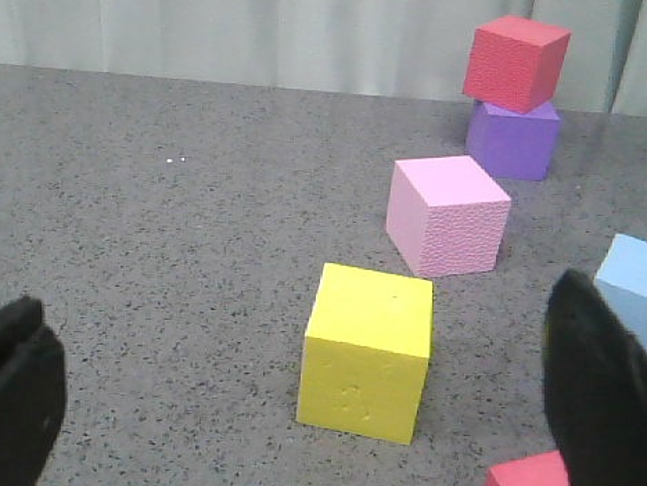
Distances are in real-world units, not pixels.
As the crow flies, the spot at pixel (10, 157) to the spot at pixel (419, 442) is 410 mm.
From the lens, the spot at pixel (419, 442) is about 359 mm away.
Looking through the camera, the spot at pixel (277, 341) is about 410 mm away.
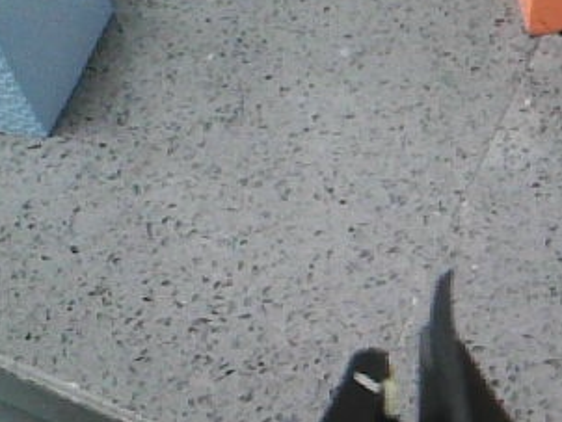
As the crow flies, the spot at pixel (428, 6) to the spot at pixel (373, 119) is 57 mm.
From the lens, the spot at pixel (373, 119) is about 300 mm away.
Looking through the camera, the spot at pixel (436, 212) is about 276 mm away.
